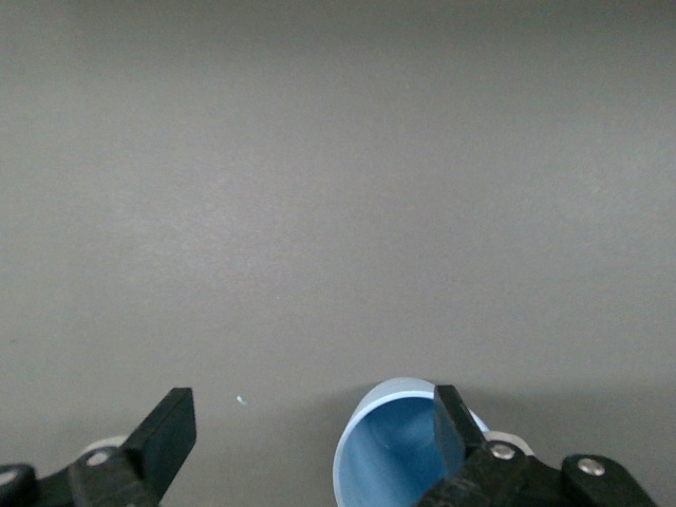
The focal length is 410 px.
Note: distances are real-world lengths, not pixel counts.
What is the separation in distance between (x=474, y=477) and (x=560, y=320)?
0.231 meters

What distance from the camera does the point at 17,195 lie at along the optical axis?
0.332 meters

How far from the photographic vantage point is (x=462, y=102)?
1.022ft

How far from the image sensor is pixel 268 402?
0.980 feet

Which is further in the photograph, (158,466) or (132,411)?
(132,411)

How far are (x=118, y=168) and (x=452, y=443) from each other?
322 mm

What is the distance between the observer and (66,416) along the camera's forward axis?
309 mm

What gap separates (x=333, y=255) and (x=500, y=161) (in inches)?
5.63

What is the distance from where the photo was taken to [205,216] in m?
0.318

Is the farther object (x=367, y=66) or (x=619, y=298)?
(x=367, y=66)

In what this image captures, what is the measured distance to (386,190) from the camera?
309 mm

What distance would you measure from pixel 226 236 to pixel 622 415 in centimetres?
31.0

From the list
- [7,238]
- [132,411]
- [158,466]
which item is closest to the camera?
[158,466]

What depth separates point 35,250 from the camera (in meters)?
0.326

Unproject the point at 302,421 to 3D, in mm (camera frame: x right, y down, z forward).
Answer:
(-28, 119, 295)

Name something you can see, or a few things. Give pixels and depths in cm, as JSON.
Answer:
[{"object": "cup", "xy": [393, 450], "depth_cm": 28.4}]

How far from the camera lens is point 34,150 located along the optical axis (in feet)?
1.101

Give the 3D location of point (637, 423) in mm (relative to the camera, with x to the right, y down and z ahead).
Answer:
(202, 113, 277)
